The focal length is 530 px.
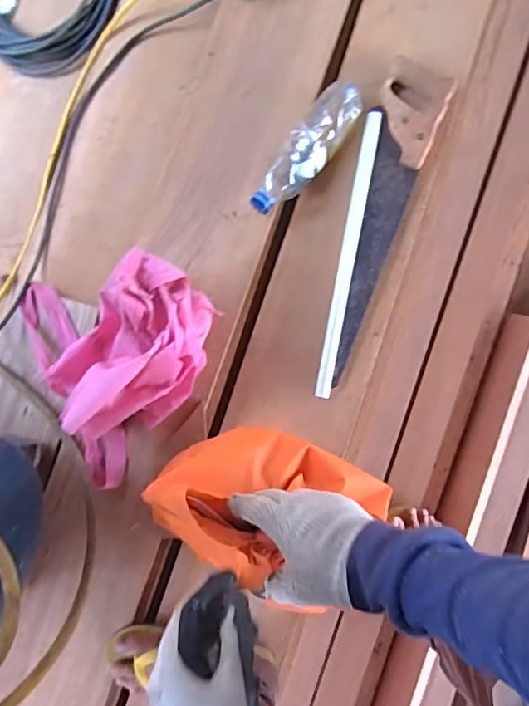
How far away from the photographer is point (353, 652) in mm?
1014

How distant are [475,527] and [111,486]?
67.9cm

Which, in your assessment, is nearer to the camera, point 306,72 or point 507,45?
point 306,72

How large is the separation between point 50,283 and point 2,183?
0.673 feet

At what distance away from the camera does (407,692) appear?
1028 millimetres

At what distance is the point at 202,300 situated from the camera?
0.775 m

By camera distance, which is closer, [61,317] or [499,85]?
[61,317]

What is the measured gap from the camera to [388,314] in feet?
2.619

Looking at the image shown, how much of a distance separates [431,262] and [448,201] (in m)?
0.126

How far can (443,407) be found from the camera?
1.024 metres

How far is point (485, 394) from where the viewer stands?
1.057 meters

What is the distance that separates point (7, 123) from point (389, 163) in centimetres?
63.5

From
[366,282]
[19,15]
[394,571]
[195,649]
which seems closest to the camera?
[195,649]

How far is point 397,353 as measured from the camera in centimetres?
101.2

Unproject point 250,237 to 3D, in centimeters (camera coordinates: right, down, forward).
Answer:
(-2.1, -17.4, 80.9)

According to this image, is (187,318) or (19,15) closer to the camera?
(187,318)

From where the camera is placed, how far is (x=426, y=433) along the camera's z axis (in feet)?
3.338

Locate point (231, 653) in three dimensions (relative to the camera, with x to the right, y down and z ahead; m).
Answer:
(-0.023, 0.212, 0.374)

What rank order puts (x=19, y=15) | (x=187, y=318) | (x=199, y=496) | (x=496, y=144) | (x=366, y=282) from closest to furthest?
(x=199, y=496) < (x=187, y=318) < (x=366, y=282) < (x=19, y=15) < (x=496, y=144)

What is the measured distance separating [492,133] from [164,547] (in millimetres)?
978

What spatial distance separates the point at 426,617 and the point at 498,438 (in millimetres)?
691

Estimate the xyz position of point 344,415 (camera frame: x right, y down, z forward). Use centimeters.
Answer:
(11.7, 9.2, 77.6)

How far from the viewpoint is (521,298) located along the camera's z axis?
3.603 ft
